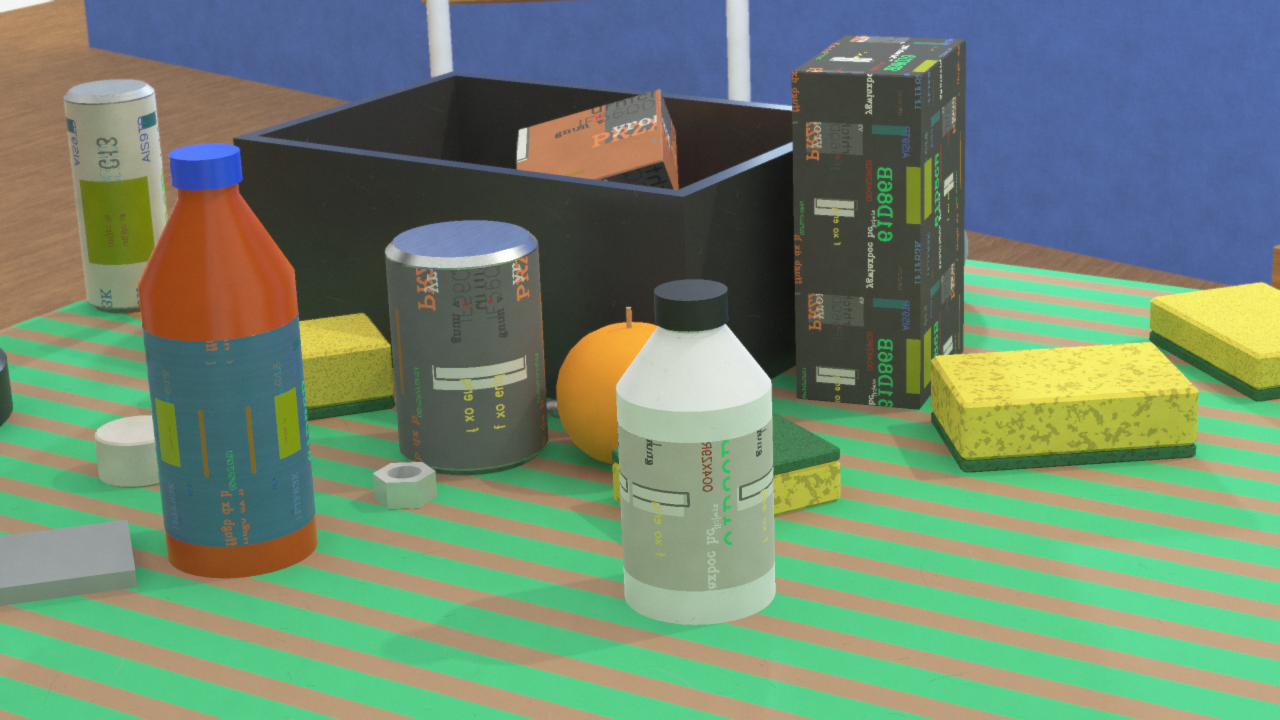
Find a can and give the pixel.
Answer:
(467, 346)

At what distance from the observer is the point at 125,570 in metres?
1.009

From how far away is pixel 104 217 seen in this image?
4.521 ft

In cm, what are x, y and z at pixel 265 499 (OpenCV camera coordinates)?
(-16.3, 6.1, 101.1)

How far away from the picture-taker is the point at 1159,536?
3.361ft

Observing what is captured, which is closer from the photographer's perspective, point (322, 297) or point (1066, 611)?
point (1066, 611)

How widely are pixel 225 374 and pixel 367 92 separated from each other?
452.6cm

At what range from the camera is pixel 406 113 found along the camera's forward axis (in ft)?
4.629

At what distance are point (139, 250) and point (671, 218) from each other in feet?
1.297

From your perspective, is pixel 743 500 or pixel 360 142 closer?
pixel 743 500

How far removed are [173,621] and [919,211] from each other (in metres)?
0.422

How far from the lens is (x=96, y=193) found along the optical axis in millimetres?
1374

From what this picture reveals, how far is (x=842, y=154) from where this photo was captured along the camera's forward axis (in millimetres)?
1161

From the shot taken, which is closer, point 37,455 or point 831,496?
point 831,496

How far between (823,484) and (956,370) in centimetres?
11.3

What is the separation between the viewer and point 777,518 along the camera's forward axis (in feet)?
3.477

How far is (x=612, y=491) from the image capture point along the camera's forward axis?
109.9cm

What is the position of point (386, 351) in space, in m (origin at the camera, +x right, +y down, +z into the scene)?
(-0.132, -0.004, 1.209)
